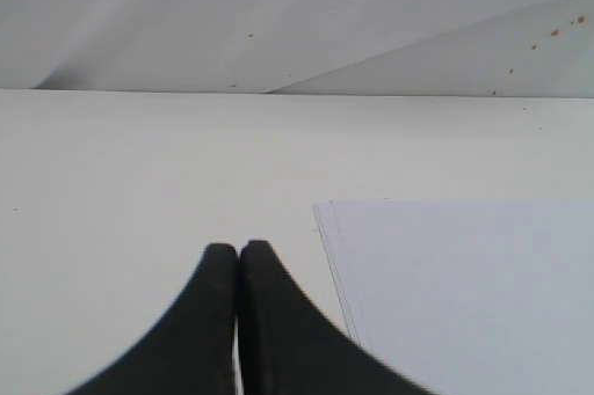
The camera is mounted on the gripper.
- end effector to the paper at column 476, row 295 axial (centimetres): 24.6
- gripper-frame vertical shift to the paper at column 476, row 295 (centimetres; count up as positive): -16.6
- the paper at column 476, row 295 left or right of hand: right
